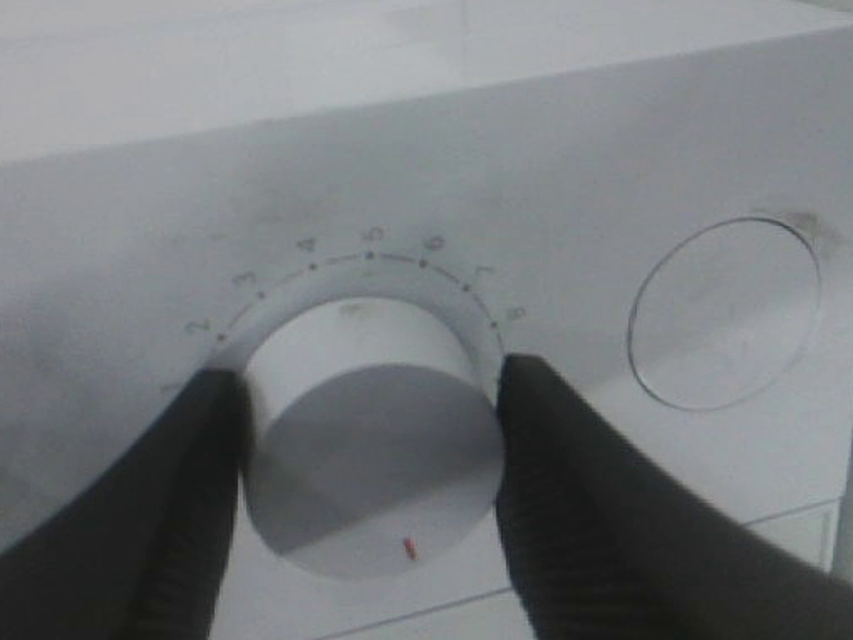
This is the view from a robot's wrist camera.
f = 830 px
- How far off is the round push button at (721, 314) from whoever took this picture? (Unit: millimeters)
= 138
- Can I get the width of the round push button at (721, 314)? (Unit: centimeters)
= 3.5
